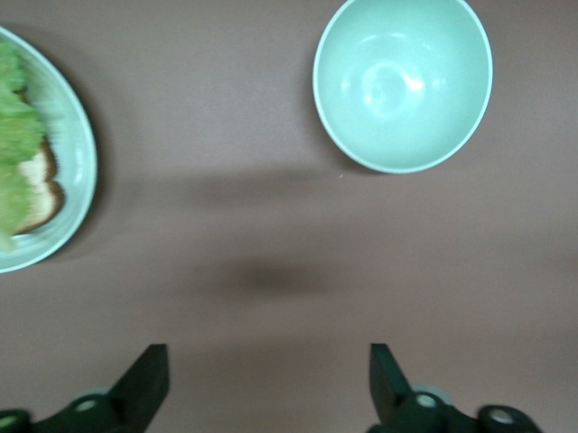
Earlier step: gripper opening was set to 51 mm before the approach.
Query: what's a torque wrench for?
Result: It tightens a bolt or nut to a specific torque.
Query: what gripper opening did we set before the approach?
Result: It was set to 51 mm.
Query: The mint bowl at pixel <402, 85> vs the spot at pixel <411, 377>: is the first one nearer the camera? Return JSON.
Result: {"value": true}
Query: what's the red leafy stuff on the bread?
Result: It's green, looks like lettuce.
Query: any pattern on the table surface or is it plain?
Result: It's a plain grey-brown surface with some soft dark shadows across it.
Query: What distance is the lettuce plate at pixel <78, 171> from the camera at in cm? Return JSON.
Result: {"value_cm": 29.1}
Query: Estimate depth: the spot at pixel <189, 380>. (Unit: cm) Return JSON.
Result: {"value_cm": 34.9}
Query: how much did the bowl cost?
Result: Can't tell from a photo.
